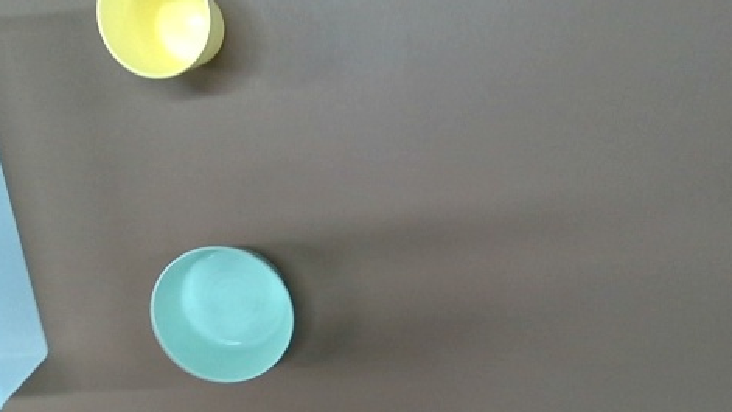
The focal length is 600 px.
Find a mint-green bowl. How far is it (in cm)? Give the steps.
Location: (221, 303)
Endpoints: (151, 314), (292, 314)
Span in the image = 292 − 151 = 141 px
Physical span ≈ 12.4 cm
Distance = focal length × physical span ÷ span in the image = 600 × 12.4 ÷ 141 = 52.8 cm
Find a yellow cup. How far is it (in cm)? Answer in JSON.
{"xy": [159, 17], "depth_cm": 47.0}
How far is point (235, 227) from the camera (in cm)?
52.8
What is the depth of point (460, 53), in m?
0.466
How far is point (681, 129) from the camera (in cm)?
47.1
